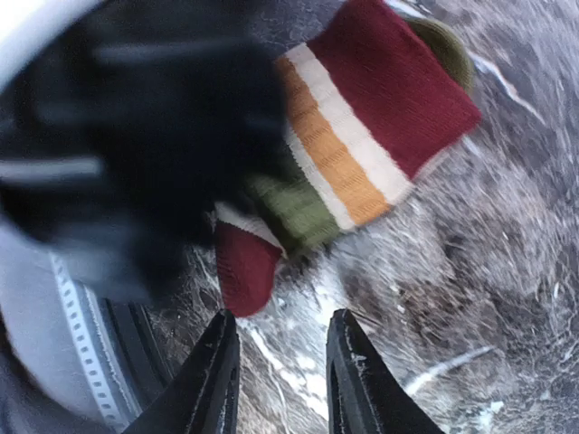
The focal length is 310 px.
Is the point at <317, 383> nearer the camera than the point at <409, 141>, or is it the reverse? The point at <409, 141>.
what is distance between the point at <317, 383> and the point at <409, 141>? 117 millimetres.
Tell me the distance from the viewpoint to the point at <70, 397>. 247 millimetres.
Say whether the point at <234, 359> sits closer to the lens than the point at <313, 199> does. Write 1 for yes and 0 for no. 1
